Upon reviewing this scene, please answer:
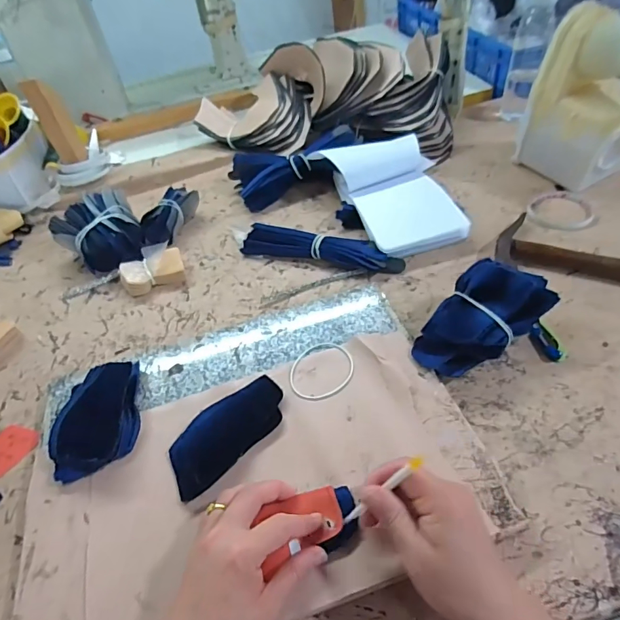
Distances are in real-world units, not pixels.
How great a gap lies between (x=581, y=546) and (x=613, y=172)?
0.54m

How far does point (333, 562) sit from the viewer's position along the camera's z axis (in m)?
0.34

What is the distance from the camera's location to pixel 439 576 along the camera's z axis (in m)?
0.27

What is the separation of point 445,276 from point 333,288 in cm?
14.4

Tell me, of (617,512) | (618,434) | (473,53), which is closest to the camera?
(617,512)

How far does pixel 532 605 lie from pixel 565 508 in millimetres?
111

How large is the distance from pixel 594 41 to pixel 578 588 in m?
0.61

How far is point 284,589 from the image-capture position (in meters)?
0.31

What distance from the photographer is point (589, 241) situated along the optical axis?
1.871 ft

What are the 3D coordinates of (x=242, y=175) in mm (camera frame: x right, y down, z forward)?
(-111, -219, 719)

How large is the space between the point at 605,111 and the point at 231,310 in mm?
538

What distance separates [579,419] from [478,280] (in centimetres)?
16.3

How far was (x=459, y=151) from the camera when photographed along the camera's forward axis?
747 millimetres

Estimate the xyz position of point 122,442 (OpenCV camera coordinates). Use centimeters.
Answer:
(-17.6, 12.4, 41.1)

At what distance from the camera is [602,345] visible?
46.7 cm

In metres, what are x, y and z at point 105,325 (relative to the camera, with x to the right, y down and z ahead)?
(-0.265, 0.020, 0.570)

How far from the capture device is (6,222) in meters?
0.69

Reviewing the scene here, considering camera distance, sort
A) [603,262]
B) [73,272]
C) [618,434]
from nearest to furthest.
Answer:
[618,434] → [603,262] → [73,272]

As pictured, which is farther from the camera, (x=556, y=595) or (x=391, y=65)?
(x=391, y=65)

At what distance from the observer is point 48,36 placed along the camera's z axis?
0.81 metres

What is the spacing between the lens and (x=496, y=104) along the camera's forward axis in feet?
2.67

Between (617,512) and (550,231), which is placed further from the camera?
(550,231)

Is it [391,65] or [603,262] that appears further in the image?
[391,65]
